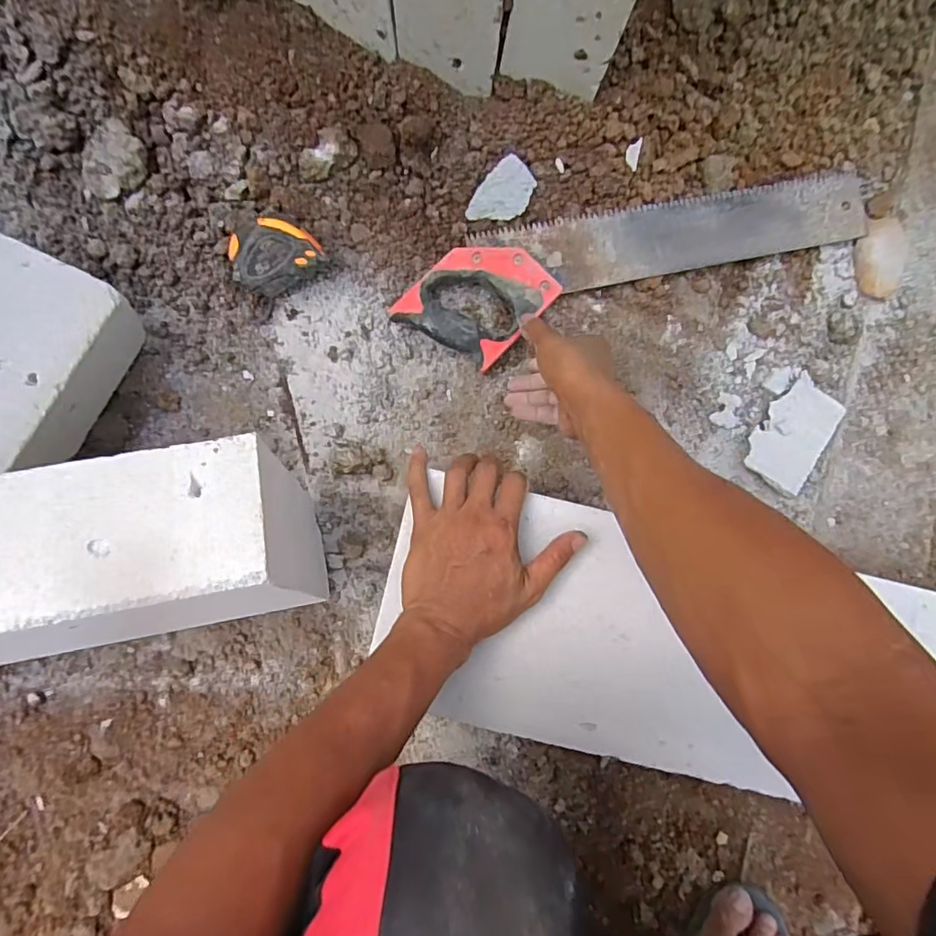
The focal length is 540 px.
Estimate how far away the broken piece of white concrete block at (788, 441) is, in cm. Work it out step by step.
Edges: (822, 391), (764, 480)
True size ≈ 11.2 cm
Apparent size = √((822 − 764)² + (480 − 391)²) = 106 px
Depth = focal length × true size / apparent size = 540 × 11.2 / 106 = 57.1 cm
